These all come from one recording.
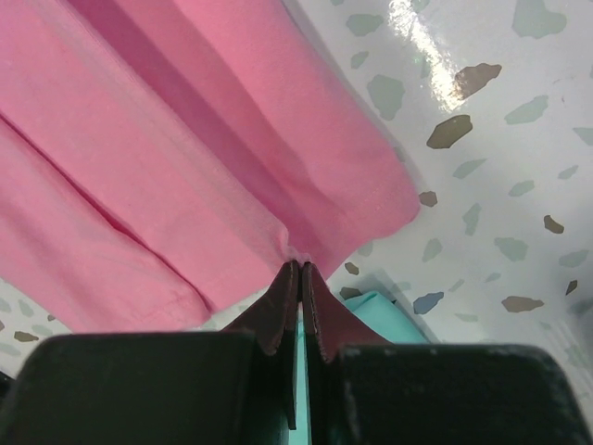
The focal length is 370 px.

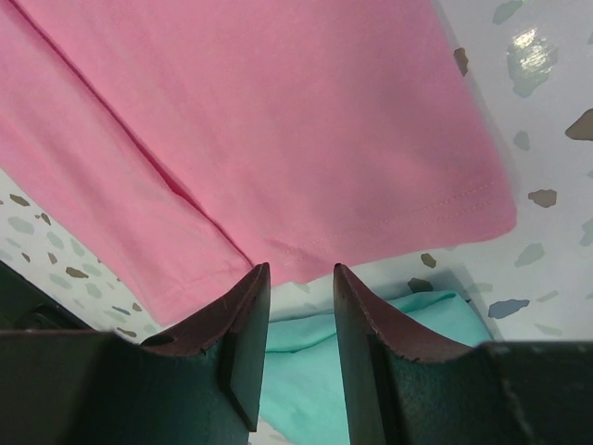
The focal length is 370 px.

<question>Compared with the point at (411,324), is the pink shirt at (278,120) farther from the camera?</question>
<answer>Yes.</answer>
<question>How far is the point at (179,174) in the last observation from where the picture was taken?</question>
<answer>I'd say 19.2 cm.</answer>
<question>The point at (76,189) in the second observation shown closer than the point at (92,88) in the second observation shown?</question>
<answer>No.</answer>
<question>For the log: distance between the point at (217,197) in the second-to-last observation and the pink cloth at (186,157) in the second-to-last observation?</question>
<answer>That's roughly 2.4 cm.</answer>
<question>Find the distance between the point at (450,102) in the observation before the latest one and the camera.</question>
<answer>Estimated at 15.7 cm.</answer>
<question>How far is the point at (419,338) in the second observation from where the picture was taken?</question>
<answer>It's roughly 7.3 cm from the lens.</answer>
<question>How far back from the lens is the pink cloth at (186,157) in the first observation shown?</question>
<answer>It's 17.7 cm away.</answer>
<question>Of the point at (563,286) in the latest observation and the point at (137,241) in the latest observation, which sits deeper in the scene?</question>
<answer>My answer is the point at (137,241) in the latest observation.</answer>
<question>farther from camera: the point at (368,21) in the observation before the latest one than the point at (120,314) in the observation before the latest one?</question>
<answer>No.</answer>
